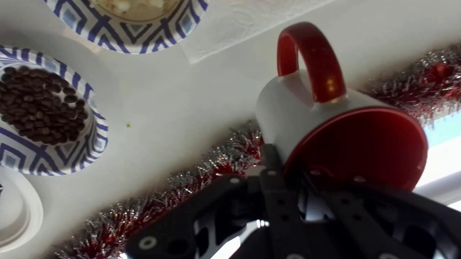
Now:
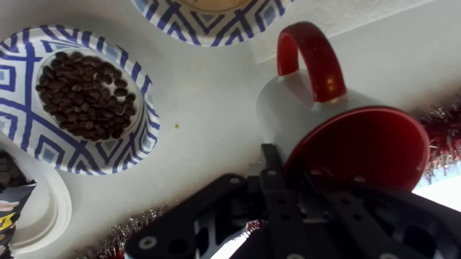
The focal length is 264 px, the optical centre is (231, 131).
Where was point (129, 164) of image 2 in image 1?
[85, 163]
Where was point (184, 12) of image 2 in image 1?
[113, 24]
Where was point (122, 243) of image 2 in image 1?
[94, 235]
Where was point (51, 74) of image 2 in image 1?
[3, 87]
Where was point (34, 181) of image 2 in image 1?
[1, 185]
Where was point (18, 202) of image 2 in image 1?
out of view
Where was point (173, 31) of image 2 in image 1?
[103, 43]
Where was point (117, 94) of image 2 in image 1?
[67, 101]
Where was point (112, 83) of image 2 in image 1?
[61, 91]
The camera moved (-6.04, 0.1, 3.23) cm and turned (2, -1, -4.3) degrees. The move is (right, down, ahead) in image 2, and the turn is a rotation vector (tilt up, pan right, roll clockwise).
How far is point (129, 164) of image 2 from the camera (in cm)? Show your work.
Same point in image 1: (85, 163)
Lens distortion: small
With the camera's turn undone = (85, 163) rotated by (-2, 1, 4.3) degrees = (88, 161)
Parallax in x = 88 - 129 = -41 px
Pixels from centre = 88 - 231 = -143 px
Depth = (focal length * move right - pixels from centre * move ahead) / parallax = (264 * (-6.04) - (-143) * 3.23) / (-41) = (-1594.56 - (-461.89)) / (-41) = -1132.67 / (-41) = 27.6 cm
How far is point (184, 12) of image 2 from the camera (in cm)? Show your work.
Same point in image 1: (113, 24)
Lens distortion: small
With the camera's turn undone = (113, 24) rotated by (-2, 1, 4.3) degrees = (128, 27)
Parallax in x = 128 - 184 = -56 px
Pixels from centre = 128 - 231 = -103 px
Depth = (focal length * move right - pixels from centre * move ahead) / parallax = (264 * (-6.04) - (-103) * 3.23) / (-56) = (-1594.56 - (-332.69)) / (-56) = -1261.87 / (-56) = 22.5 cm
